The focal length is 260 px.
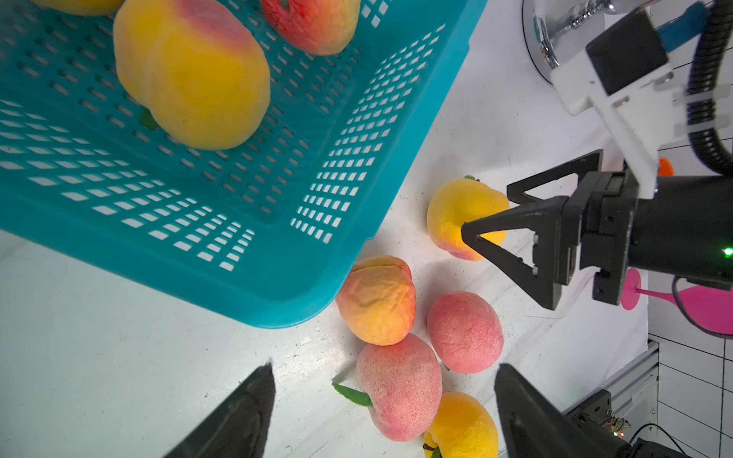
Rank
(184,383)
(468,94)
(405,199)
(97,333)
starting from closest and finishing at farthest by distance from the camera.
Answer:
(97,333) → (184,383) → (405,199) → (468,94)

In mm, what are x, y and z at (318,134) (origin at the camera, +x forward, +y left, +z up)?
(229, 54, 80)

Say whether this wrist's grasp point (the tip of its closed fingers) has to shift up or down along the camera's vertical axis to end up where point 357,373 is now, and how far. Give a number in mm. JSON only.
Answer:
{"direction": "down", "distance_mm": 68}

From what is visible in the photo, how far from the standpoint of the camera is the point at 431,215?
0.827ft

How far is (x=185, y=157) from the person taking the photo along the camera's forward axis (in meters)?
0.191

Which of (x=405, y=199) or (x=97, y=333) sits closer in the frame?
(x=97, y=333)

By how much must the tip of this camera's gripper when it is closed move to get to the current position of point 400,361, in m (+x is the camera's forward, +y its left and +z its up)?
(0.117, -0.018, -0.051)

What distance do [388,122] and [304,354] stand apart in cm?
20.2

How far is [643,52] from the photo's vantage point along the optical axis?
13.1 cm

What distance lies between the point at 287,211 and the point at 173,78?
108 millimetres

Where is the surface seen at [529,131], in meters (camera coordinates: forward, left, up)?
(0.346, -0.201, 0.124)

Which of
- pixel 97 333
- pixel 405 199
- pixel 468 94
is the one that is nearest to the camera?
pixel 97 333

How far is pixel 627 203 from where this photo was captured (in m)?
0.140

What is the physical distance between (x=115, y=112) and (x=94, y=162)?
2.04 inches

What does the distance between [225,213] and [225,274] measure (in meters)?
0.088

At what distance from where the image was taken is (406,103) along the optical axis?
0.529 ft

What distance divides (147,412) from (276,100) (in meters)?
0.246

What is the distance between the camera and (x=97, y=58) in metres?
0.168

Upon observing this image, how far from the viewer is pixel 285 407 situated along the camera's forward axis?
0.766ft

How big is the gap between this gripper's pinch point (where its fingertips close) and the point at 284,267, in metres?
0.087

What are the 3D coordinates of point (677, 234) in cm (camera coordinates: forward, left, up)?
(14.2, -16.5, -0.2)

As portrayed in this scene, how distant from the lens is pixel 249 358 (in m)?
0.219

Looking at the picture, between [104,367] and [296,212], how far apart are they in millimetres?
166

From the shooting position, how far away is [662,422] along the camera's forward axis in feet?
1.819

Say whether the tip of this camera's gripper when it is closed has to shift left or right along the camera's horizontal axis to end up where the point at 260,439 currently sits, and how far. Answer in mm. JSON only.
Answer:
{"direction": "left", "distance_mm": 40}

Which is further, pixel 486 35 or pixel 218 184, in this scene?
pixel 486 35

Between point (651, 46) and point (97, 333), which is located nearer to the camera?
point (651, 46)
